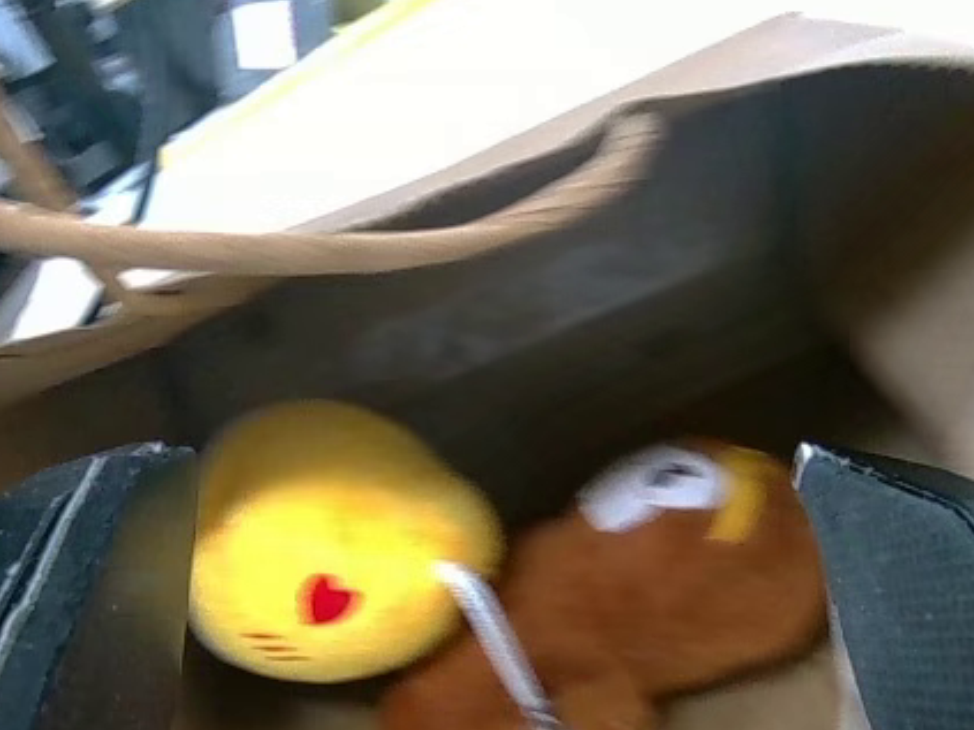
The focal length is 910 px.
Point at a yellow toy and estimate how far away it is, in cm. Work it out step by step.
Location: (328, 512)
Endpoints: (336, 679), (362, 411)
Span in the image = sqrt((362 - 336)^2 + (679 - 411)^2) = 269 px
Real span: about 6.2 cm
Depth = focal length * real span / span in the image = 910 * 6.2 / 269 = 21.0 cm
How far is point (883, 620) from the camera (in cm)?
8.4
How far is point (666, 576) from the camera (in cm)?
19.1
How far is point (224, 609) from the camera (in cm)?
19.4
